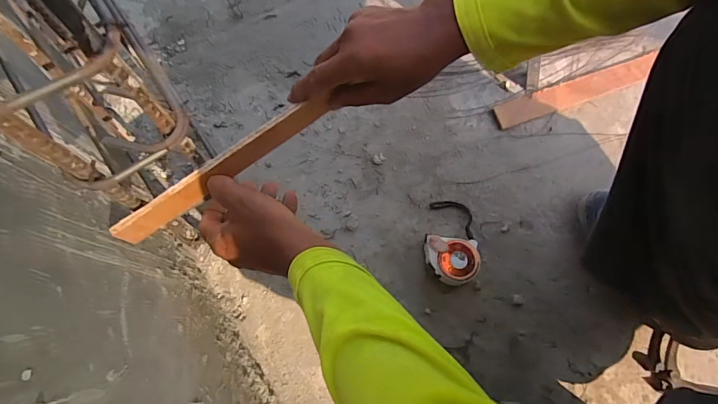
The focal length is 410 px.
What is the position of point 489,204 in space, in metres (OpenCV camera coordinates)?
(0.203, 0.004, 0.635)

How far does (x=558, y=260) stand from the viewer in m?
0.616

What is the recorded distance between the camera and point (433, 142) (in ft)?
2.169

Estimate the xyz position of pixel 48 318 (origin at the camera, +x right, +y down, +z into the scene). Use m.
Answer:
(-0.162, 0.061, 0.214)

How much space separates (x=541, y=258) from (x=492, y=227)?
0.085m

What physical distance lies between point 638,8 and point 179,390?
0.444 m

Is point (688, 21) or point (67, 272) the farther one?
point (688, 21)

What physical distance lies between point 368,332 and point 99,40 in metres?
0.215

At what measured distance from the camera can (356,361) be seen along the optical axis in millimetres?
233

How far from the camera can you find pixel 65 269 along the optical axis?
25.4cm

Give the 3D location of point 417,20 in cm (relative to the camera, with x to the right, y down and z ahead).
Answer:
(4.8, -14.9, 33.8)

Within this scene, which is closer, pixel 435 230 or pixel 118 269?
pixel 118 269

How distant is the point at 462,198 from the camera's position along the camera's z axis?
0.634 meters

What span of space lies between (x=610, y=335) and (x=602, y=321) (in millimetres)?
21

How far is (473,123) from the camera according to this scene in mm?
669

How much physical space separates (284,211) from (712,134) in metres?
0.361

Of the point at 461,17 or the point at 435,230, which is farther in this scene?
the point at 435,230

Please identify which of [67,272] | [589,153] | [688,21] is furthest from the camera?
[589,153]

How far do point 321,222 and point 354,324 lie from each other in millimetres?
367

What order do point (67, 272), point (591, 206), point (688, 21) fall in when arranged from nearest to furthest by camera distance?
point (67, 272) < point (688, 21) < point (591, 206)

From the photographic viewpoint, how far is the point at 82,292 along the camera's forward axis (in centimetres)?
26.1

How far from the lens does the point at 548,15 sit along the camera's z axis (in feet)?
1.044

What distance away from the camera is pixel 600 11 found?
309mm
